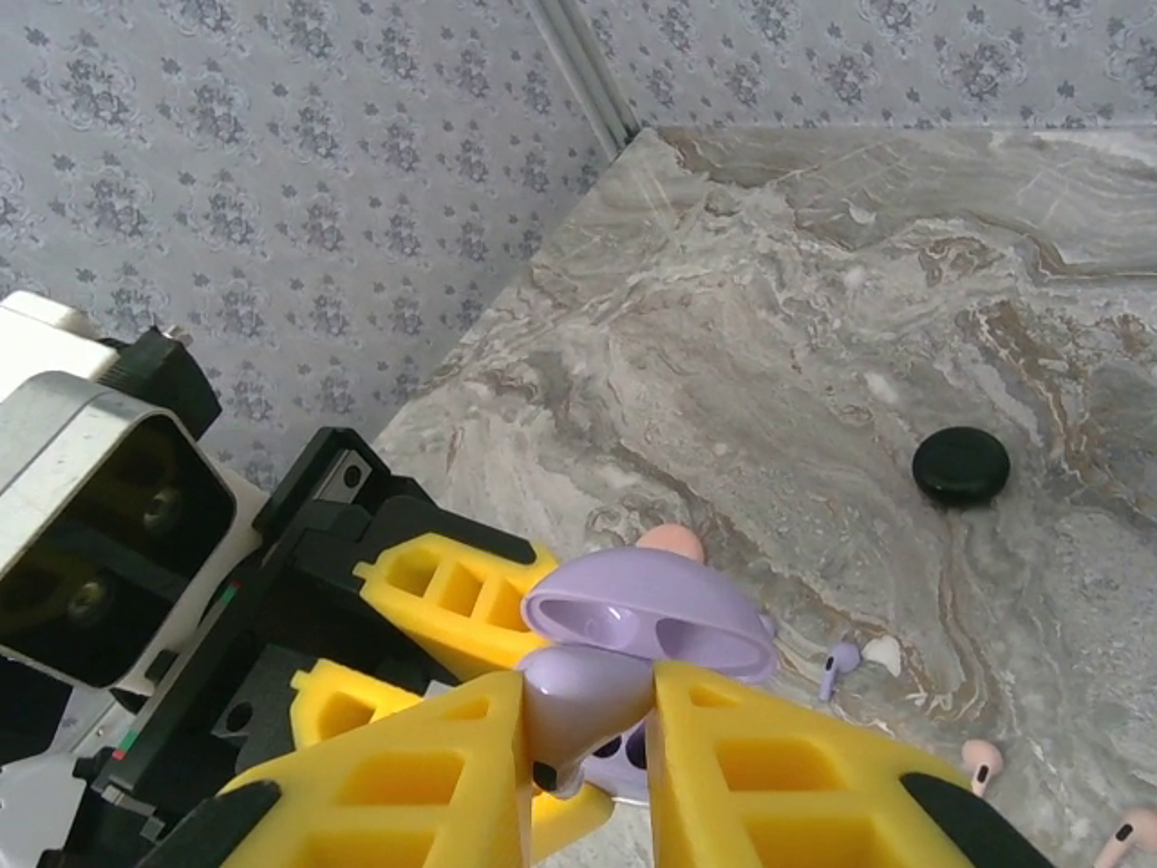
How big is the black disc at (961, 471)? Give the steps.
Real span ≈ 4.7 cm
Opposite edges: (961, 427), (961, 507)
Span in pixels = 507 - 427 = 80 px
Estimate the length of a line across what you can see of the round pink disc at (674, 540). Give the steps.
Real span ≈ 3.9 cm
Opposite edges: (646, 533), (702, 547)
Span in pixels = sqrt((702 - 646)^2 + (547 - 533)^2) = 58 px
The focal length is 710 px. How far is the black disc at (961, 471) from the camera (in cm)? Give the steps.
Distance = focal length * real span / span in pixels = 710 * 4.7 / 80 = 41.7 cm
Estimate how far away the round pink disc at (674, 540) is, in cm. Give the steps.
Distance = focal length * real span / span in pixels = 710 * 3.9 / 58 = 47.7 cm
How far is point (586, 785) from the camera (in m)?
0.13
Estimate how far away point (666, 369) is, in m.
0.58
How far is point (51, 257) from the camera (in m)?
0.56
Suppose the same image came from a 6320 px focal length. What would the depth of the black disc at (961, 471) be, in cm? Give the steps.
Distance = focal length * real span / span in pixels = 6320 * 4.7 / 80 = 371.3 cm
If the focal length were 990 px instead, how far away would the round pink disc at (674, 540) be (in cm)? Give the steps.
Distance = focal length * real span / span in pixels = 990 * 3.9 / 58 = 66.6 cm
